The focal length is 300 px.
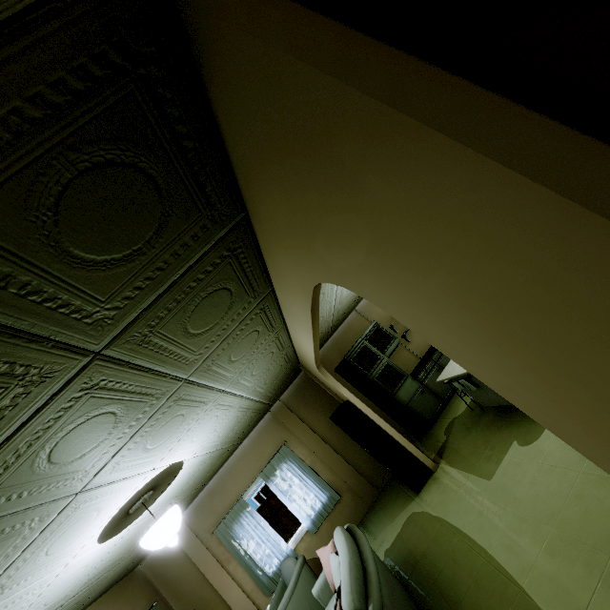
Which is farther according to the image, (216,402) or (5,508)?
(216,402)

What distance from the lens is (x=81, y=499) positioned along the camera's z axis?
2.21 meters

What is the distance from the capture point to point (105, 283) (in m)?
1.20

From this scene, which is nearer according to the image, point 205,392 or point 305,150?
point 305,150

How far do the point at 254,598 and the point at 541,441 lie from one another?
5948mm

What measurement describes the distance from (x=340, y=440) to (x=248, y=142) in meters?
6.62

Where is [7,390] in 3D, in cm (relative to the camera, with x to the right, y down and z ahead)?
(-112, 32, 115)

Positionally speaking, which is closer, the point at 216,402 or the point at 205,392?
the point at 205,392

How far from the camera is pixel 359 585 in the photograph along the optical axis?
2.46m

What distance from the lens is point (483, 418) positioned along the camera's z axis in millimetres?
4500

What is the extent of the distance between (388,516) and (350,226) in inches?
223

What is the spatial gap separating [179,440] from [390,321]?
5.60 m

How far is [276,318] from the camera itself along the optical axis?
3178mm

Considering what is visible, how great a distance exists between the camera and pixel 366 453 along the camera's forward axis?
21.4ft

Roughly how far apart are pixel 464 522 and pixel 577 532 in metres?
1.36

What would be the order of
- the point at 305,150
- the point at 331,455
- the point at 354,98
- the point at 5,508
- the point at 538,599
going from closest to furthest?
the point at 354,98
the point at 305,150
the point at 5,508
the point at 538,599
the point at 331,455

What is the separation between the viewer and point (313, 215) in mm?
1191

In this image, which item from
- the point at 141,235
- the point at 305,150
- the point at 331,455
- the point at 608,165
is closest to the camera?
the point at 608,165

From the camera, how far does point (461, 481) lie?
12.7 feet

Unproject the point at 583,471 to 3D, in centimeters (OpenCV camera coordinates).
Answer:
(222, 132, 242)

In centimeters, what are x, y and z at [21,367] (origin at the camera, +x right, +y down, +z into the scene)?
(-105, 23, 113)

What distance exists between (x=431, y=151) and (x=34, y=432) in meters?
1.92

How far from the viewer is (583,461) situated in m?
2.48
